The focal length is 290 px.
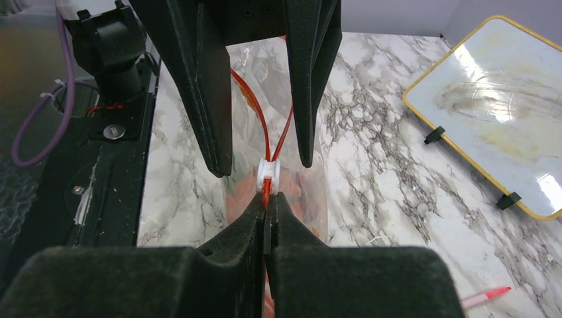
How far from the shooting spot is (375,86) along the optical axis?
23.53 inches

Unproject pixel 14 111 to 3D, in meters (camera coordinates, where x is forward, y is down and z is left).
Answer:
(0.425, -0.074, 0.403)

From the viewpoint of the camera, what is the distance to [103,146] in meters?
0.413

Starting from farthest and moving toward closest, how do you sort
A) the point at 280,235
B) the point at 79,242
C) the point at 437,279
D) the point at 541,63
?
1. the point at 541,63
2. the point at 79,242
3. the point at 280,235
4. the point at 437,279

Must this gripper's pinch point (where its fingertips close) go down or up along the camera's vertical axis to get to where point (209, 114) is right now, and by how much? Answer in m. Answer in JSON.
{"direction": "up", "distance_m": 0.037}

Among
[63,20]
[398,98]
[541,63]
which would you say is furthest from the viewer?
[398,98]

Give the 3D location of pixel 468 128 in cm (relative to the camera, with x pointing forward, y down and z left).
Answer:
(47.7, -5.5, -31.0)

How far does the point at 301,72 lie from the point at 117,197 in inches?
14.02

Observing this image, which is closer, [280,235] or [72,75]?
[280,235]

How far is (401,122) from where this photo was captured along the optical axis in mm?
541

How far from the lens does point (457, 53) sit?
51.1 centimetres

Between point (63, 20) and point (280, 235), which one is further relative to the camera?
point (63, 20)

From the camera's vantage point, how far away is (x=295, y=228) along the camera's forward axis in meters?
0.093

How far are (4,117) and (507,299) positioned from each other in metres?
0.737

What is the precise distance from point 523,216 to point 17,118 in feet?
2.572

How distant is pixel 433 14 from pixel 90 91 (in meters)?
0.836

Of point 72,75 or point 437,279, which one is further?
point 72,75

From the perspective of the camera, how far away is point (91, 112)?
0.444 meters

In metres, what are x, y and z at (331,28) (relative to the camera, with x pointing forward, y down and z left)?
(0.145, -0.067, -0.025)

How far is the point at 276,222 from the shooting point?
0.322ft

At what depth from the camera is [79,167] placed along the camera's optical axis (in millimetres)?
387

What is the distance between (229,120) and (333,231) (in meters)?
0.286

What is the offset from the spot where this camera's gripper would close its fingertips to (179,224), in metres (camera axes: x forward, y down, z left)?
(0.213, 0.063, 0.124)

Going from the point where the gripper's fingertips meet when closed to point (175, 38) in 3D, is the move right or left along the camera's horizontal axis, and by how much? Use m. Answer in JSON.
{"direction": "left", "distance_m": 0.032}

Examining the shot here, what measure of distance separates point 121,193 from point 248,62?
0.351 metres

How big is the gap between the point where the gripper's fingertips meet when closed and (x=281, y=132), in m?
0.339

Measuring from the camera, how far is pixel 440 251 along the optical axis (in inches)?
15.32
